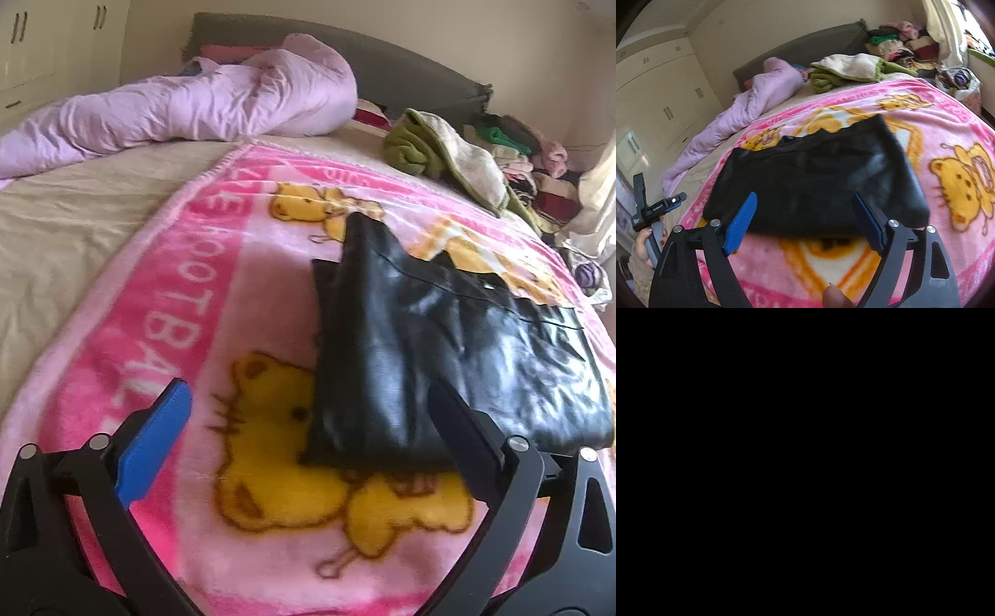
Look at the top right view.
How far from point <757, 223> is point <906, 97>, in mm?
629 mm.

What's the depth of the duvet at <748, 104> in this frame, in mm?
911 mm.

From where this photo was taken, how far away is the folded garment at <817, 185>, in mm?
234 mm.

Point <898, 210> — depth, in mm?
147 mm.

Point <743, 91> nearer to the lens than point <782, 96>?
No.

